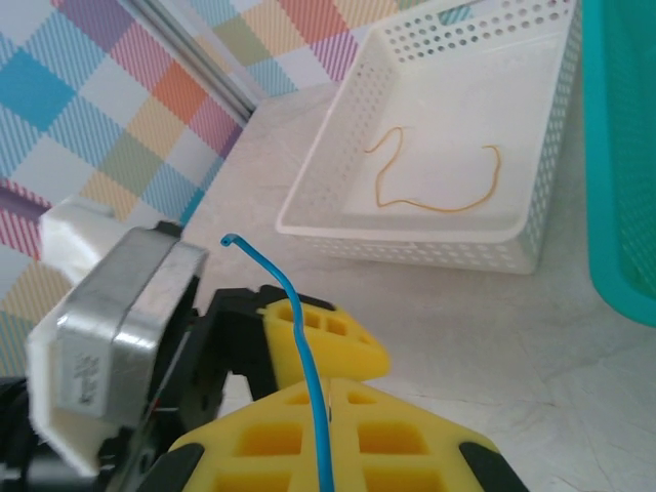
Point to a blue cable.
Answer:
(297,310)

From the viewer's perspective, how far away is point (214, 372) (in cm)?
17.3

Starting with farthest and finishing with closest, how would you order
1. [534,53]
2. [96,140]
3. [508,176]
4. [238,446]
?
[96,140], [534,53], [508,176], [238,446]

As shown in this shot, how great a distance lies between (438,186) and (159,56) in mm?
598

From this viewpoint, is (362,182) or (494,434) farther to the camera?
(362,182)

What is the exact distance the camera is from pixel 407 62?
1.855ft

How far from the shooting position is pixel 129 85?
706 mm

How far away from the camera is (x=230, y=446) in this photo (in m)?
0.063

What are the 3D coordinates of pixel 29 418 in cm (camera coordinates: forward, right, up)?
(15.1, -11.1, -6.5)

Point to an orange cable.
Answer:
(431, 208)

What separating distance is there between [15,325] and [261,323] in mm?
623

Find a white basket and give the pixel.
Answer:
[410, 247]

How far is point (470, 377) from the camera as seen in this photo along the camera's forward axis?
0.322 m

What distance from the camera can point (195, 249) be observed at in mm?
125

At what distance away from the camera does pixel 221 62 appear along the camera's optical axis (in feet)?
2.551

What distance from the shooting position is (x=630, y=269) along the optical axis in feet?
0.728

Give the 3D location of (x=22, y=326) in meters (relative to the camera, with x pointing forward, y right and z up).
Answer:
(0.617, -0.466, -0.122)

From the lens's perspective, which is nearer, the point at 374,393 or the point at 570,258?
the point at 374,393

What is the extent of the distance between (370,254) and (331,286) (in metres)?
0.066

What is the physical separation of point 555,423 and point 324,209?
1.027 feet
